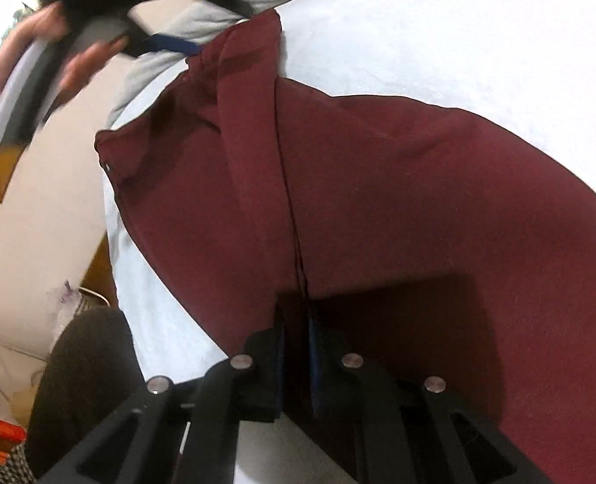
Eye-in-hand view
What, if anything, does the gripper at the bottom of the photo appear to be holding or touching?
The gripper's jaws appear to be touching or gripping a piece of dark red fabric.

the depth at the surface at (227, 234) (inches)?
roughly 6.8 in

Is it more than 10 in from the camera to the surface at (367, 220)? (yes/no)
no

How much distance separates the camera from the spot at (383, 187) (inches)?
roughly 5.3 in

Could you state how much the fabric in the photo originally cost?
The price of the fabric cannot be determined from the photo.

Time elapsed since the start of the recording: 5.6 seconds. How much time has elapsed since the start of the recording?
5.6 seconds.

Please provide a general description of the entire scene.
A dark red piece of fabric lies across a pale, cloth-like surface, with black gripper jaws reaching over it from the bottom of the view. At the upper left, a blurred hand is visible with a grey and black device that has a blue part. Several indistinct items can be seen in the background on the left.

